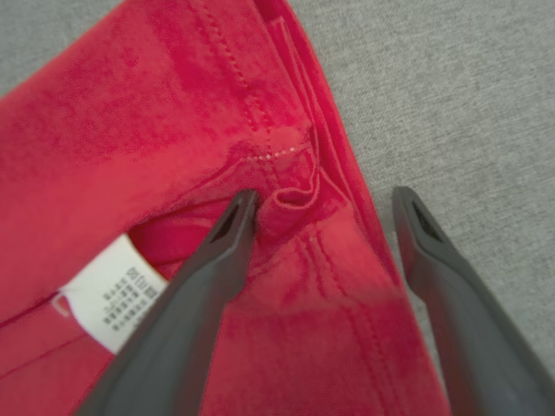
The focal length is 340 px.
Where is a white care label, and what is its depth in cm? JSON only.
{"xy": [110, 294], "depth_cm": 8.8}
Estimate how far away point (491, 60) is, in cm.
11.4
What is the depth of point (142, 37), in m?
0.100
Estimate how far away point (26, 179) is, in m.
0.099
